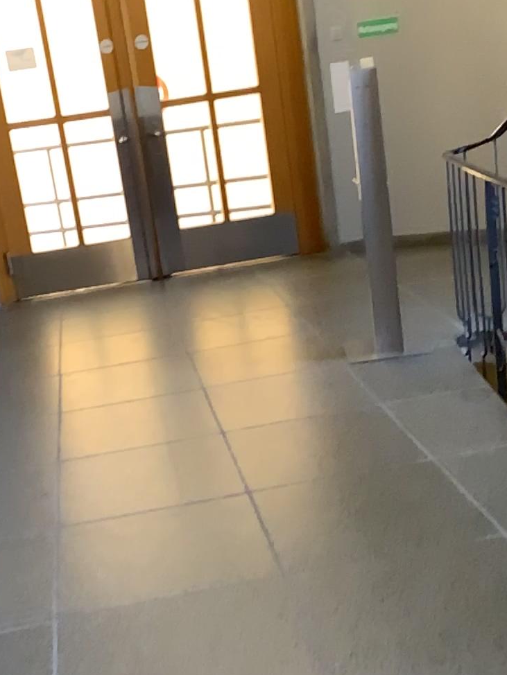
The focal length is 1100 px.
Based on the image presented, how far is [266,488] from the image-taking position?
3935 millimetres

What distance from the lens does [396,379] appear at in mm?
4846

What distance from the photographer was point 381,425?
4.38 m

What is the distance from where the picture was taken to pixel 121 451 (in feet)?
14.8

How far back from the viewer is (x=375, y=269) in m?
4.89

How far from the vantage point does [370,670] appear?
2.73 m

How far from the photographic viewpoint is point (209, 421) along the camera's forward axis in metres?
4.72

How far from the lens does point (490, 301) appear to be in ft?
15.2
